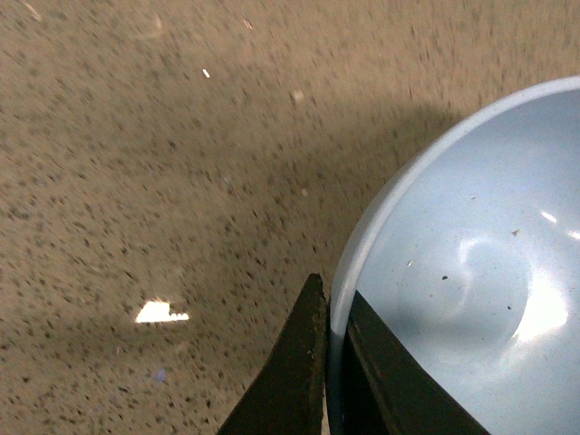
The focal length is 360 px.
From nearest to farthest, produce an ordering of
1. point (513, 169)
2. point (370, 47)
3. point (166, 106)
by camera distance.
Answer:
point (513, 169) → point (166, 106) → point (370, 47)

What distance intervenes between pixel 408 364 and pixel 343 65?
132mm

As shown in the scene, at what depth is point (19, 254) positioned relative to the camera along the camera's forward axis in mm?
126

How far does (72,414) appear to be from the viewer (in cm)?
12.5

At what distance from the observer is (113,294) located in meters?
0.131

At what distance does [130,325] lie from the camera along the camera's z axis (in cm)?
13.1

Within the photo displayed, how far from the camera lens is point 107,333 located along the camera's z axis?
13.0cm

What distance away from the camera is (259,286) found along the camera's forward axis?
142 mm

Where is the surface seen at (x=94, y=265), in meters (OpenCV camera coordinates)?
(-0.071, 0.015, 0.131)

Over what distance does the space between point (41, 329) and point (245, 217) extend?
8.2 cm

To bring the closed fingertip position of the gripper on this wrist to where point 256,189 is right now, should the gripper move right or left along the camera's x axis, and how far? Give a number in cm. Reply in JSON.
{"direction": "left", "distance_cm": 2.4}

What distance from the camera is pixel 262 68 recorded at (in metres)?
0.151

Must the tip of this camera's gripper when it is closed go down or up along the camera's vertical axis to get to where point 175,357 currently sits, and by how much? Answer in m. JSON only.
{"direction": "down", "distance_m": 0.032}

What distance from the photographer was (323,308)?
0.272 feet

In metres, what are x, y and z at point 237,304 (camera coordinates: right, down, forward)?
(-0.020, 0.032, 0.140)

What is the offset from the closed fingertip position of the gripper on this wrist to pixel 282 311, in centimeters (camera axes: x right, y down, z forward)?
(-1.3, 1.7, 4.1)

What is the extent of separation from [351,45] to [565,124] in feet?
0.302

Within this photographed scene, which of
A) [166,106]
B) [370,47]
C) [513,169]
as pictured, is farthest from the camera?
[370,47]

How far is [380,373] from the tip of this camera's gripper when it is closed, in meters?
0.038

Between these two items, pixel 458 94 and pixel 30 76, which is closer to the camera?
pixel 30 76

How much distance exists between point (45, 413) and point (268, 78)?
0.149 meters

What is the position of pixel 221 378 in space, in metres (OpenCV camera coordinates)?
(-0.026, 0.059, 0.137)

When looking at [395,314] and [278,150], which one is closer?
[395,314]

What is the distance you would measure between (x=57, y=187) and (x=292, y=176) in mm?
88

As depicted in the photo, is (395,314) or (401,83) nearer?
(395,314)

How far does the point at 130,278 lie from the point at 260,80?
0.309 feet

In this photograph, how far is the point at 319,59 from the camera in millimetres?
156
